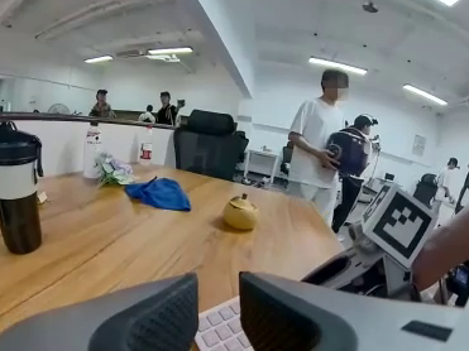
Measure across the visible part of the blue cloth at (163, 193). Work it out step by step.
Actual size ≈ 20.3 cm
Edges: (124, 189), (185, 196)
Size in pixels = sqrt((185 - 124)^2 + (196 - 189)^2) = 61 px
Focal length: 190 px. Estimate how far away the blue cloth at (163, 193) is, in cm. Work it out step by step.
Distance from the camera = focal length * actual size / size in pixels = 190 * 20.3 / 61 = 63.2 cm
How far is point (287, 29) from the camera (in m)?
2.975
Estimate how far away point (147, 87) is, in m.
4.925
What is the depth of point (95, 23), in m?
3.141
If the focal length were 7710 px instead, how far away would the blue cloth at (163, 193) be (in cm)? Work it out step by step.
Distance from the camera = focal length * actual size / size in pixels = 7710 * 20.3 / 61 = 2565.8 cm
